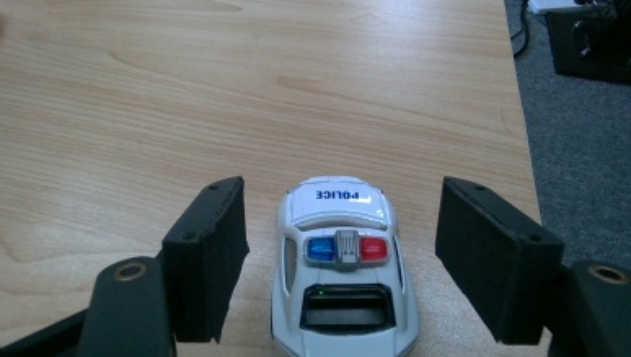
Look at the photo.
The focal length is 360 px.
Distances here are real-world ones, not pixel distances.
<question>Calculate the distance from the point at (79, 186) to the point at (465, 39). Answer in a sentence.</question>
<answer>Taking depth into account, the point at (79, 186) and the point at (465, 39) are 20.1 centimeters apart.</answer>
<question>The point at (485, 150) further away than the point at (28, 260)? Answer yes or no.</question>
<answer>Yes</answer>
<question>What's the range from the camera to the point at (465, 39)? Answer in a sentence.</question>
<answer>In this image, the depth of the point at (465, 39) is roughly 19.4 centimeters.</answer>
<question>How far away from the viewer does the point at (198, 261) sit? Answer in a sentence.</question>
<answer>Looking through the camera, the point at (198, 261) is about 6.6 centimeters away.</answer>
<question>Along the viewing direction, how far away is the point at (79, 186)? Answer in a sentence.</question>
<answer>The point at (79, 186) appears at a camera distance of 14.1 centimeters.</answer>
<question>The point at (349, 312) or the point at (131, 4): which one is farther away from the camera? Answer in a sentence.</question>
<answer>Out of the point at (349, 312) and the point at (131, 4), the one further from the camera is the point at (131, 4).</answer>
